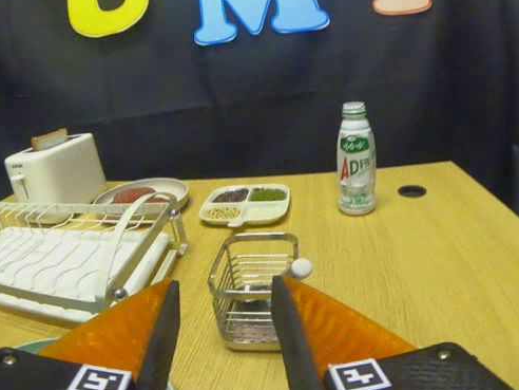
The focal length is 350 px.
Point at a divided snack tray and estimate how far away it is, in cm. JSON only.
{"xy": [245, 203], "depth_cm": 61.4}
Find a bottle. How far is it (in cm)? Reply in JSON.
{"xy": [357, 160], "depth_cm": 50.1}
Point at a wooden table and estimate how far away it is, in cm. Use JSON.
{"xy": [468, 281], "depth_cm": 28.6}
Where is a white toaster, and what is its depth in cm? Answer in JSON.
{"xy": [55, 167], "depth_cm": 63.2}
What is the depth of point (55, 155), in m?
0.635
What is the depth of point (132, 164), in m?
0.941
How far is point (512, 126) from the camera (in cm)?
65.8
